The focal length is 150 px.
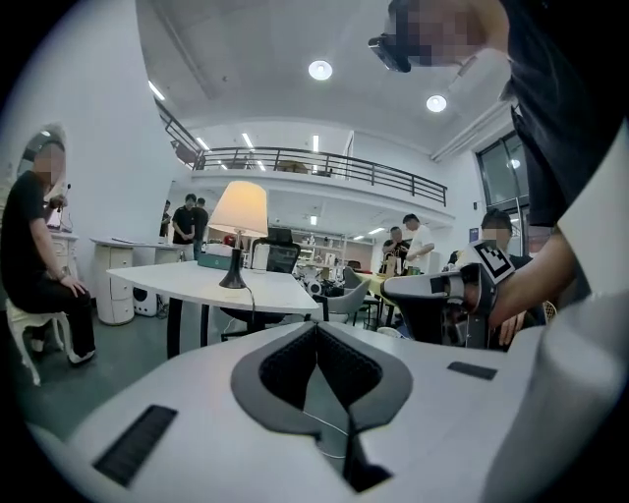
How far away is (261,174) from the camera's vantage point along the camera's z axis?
3264 millimetres

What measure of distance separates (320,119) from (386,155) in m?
2.171

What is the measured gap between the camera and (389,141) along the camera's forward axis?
364.7 cm

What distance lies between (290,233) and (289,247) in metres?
0.140

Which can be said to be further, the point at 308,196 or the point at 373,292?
the point at 308,196

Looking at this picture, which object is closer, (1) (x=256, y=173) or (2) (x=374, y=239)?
(1) (x=256, y=173)

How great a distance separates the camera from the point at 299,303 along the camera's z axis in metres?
0.408

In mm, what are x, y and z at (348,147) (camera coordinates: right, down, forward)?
(1015, -3026, 3786)

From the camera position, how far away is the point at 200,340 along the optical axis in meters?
0.721

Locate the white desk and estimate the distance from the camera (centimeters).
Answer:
[186,283], 36.6 centimeters

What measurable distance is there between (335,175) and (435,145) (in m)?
3.693

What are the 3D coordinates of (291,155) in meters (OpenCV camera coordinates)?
(-0.597, -2.568, 3.578)

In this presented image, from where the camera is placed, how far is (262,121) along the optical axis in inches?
135.56

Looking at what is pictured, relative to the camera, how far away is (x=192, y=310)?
1.464 metres

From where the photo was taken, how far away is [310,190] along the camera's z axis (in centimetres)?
334.1

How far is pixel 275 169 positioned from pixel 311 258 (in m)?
2.494

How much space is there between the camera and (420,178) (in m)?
3.568

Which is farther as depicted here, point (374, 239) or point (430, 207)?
point (374, 239)
